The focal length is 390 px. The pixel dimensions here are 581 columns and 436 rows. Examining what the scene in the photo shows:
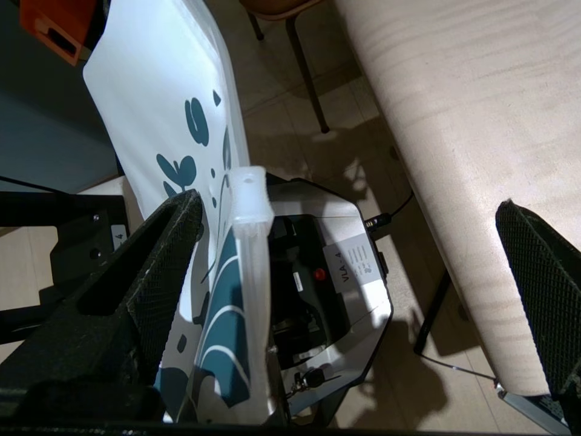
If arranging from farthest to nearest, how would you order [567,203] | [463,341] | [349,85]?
[349,85], [463,341], [567,203]

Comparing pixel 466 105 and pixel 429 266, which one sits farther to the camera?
pixel 429 266

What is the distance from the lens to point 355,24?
35.3 cm

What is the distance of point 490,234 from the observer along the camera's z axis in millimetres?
276

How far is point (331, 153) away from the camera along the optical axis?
1130 mm

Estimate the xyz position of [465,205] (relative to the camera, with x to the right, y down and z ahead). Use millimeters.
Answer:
(133, -10, 289)

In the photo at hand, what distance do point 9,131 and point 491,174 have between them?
101.9 centimetres

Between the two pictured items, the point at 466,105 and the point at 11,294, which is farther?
the point at 11,294

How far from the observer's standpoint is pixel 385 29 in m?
0.335

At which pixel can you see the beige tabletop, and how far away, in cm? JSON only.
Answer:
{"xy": [503, 120], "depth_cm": 28.9}

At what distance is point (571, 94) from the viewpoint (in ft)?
0.910

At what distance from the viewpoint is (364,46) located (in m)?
0.348

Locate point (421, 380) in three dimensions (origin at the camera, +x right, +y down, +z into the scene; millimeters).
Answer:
(310, 385, 908)

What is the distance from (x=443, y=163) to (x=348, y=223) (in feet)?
1.701

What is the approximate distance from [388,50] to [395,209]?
0.736 meters

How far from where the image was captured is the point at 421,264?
95.6cm

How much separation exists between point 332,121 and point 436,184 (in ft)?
2.881

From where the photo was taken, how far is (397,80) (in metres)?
0.326
